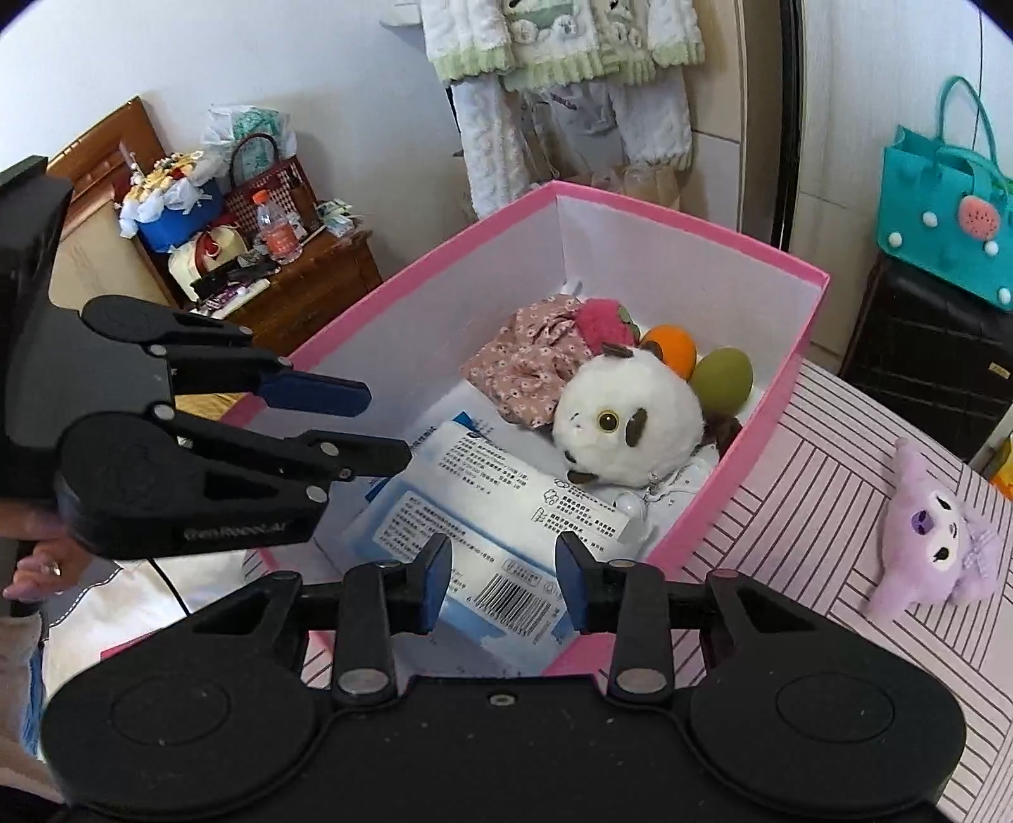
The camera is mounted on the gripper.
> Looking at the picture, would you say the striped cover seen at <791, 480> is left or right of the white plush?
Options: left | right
right
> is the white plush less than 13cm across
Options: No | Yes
Yes
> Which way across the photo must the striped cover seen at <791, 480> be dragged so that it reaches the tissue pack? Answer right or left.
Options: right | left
left
